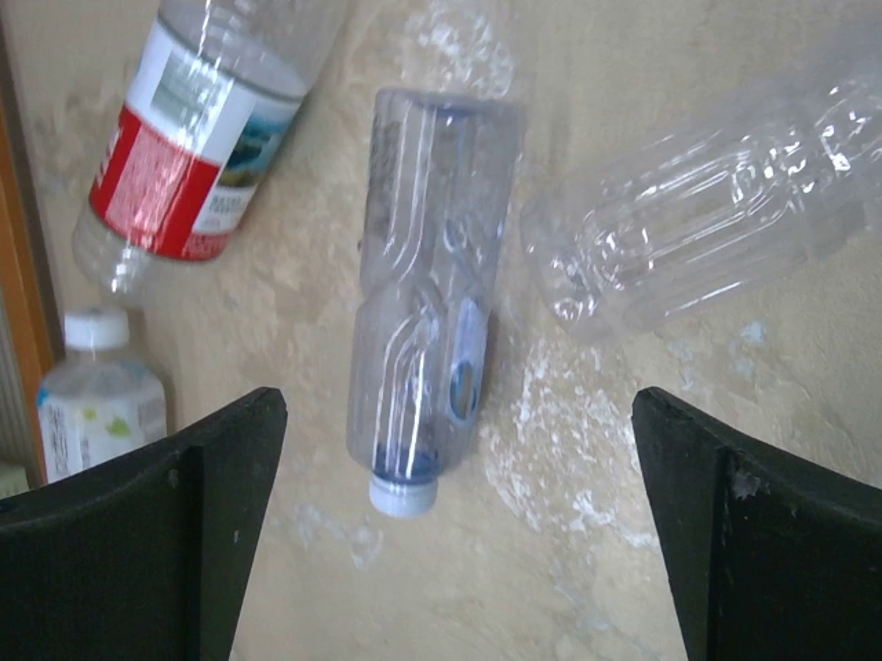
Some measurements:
The arm's lateral step to align the jaws with the bottle at (236, 51) is 3.3 inches to the left.
